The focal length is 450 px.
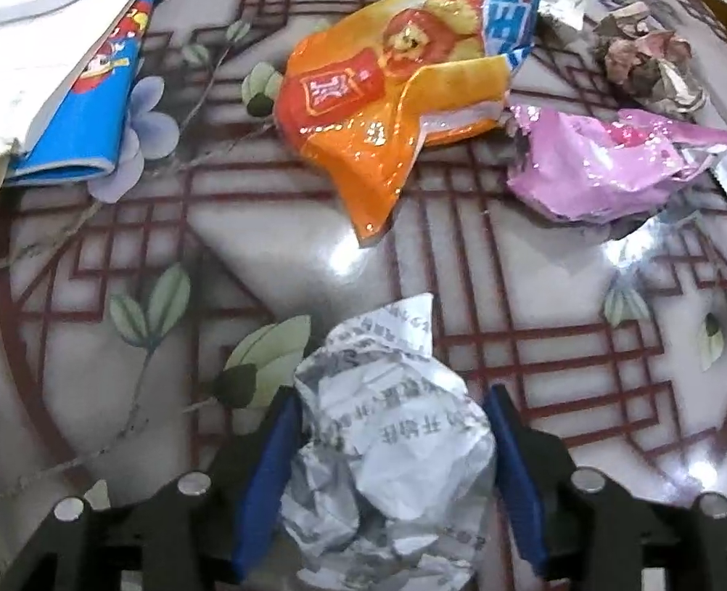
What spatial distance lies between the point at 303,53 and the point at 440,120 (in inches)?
2.90

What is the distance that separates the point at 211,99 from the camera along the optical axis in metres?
0.20

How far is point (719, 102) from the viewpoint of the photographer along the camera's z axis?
0.867ft

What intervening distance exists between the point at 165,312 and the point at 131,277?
0.02m

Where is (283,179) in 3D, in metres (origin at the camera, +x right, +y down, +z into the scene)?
(-0.035, -0.049, 0.185)

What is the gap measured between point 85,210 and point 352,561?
0.18 metres

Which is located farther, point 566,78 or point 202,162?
point 566,78

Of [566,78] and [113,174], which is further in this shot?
[566,78]

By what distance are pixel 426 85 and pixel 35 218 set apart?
7.32 inches

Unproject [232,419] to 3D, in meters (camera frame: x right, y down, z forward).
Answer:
(-0.046, 0.043, 0.147)

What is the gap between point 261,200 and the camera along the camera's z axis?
180mm

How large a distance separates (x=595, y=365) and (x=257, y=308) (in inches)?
5.41

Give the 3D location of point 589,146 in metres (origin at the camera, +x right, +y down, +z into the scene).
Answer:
(0.094, -0.063, 0.163)

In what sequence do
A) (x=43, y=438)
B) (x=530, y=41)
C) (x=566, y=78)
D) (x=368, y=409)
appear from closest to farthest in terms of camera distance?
(x=368, y=409) → (x=43, y=438) → (x=530, y=41) → (x=566, y=78)

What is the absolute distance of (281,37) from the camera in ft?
0.73

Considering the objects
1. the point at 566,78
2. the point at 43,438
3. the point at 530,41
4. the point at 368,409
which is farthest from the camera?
the point at 566,78

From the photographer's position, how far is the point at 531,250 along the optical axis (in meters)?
0.18

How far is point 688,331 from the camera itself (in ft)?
0.58

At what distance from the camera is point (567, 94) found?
0.23m

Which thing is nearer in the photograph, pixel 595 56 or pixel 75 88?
pixel 75 88

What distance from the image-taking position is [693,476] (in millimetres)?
150

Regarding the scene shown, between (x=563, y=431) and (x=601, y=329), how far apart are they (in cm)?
4.9

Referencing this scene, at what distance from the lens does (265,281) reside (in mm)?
167
